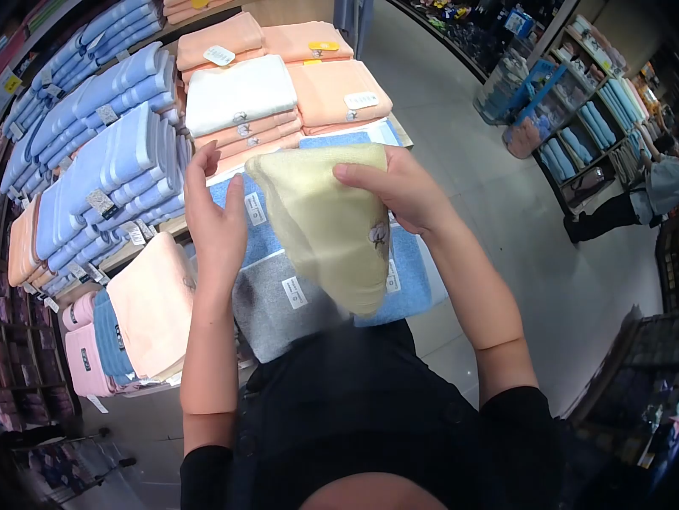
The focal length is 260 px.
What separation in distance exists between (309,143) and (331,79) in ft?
0.495

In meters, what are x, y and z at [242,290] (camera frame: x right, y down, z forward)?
(-0.162, 0.060, 0.416)

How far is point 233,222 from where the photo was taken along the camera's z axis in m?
0.222

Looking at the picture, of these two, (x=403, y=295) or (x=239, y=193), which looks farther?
(x=403, y=295)

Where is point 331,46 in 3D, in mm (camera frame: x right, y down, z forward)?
(-14, -468, 451)

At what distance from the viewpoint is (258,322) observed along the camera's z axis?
0.402 metres

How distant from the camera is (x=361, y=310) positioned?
11.07 inches

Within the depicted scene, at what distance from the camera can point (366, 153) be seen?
0.699ft

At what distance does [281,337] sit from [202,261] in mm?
223

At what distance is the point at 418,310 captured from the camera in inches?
17.31

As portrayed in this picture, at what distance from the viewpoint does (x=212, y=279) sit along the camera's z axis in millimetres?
221

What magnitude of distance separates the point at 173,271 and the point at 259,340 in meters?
0.175

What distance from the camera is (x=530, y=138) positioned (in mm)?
1668

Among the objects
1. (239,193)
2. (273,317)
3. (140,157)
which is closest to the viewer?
(239,193)

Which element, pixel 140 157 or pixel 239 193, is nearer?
pixel 239 193

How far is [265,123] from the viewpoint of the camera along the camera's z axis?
0.394m

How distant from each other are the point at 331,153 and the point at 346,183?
0.032m

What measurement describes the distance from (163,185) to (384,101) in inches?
17.10

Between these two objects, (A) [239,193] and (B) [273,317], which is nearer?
(A) [239,193]

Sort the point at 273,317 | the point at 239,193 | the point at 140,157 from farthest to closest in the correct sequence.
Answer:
the point at 273,317
the point at 140,157
the point at 239,193

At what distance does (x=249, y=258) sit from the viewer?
426mm

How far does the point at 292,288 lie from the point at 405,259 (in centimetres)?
19.6

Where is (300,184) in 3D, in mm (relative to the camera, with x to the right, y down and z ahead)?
(-37, -67, 241)
